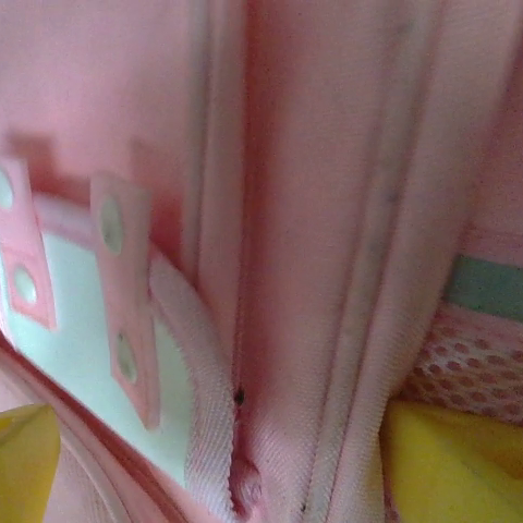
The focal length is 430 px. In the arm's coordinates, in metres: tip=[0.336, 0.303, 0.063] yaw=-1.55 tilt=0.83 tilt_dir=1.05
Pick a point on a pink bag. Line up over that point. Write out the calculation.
Pink bag: at (202, 211)
Spot straight below the gripper: (221, 423)
Offset right in the image ≈ -0.006 m
Offset up in the image ≈ 0.046 m
Image right, in the arm's axes = (cos(yaw), sin(yaw)) = (cos(-1.55), sin(-1.55)) = (0.021, -1.000)
Image up, in the arm's axes = (-sin(yaw), cos(yaw)) = (1.000, 0.021)
Move = offset right × image right + offset up × image up = -0.006 × (0.021, -1.000) + 0.046 × (1.000, 0.021) = (0.046, 0.007) m
New position = tip + move = (0.336, 0.303) + (0.046, 0.007) = (0.382, 0.310) m
Distance to move = √(0.046² + 0.007²) = 0.047 m
Lined up before the move (within 0.02 m)? 0.047 ≥ 0.02, so no
